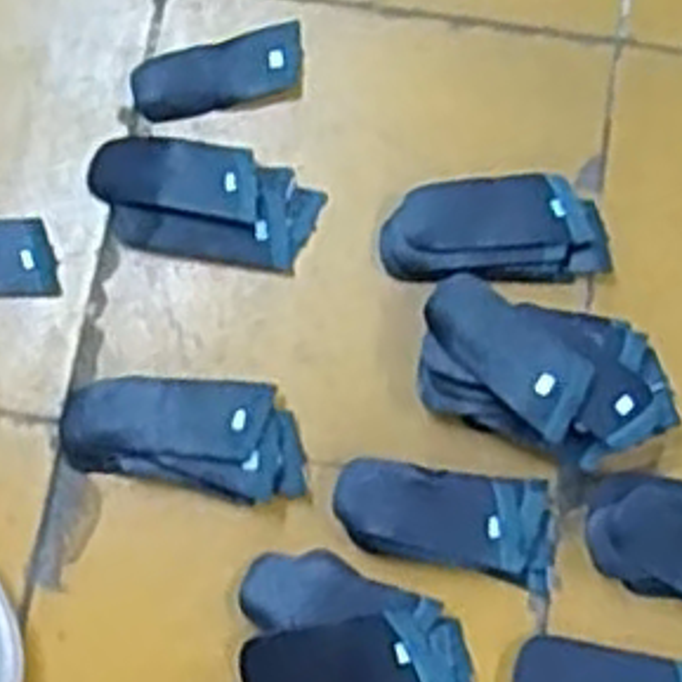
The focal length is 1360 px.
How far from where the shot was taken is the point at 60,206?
57.6cm

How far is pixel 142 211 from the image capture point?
56.8 centimetres

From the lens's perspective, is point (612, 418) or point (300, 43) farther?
point (300, 43)

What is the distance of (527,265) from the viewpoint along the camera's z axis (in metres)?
0.548

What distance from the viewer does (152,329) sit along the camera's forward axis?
1.854ft

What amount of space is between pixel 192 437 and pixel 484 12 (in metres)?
0.220

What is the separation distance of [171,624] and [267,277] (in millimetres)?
144

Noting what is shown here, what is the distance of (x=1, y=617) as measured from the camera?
0.525m

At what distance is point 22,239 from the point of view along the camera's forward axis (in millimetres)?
572

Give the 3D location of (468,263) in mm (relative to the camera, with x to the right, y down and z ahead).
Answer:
(52, -32, 548)

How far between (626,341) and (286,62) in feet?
0.614

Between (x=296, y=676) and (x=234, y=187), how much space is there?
0.649ft

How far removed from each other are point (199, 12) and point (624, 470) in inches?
10.45

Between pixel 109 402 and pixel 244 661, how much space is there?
0.376 ft

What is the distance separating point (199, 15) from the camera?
1.932 ft

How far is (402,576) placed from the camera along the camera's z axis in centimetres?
52.9

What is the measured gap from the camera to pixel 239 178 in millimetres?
565

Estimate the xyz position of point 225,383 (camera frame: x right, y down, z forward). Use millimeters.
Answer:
(-46, 17, 546)

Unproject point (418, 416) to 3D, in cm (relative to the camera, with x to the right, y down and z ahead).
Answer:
(3.1, 3.0, 54.2)

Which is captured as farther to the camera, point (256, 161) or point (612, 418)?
point (256, 161)
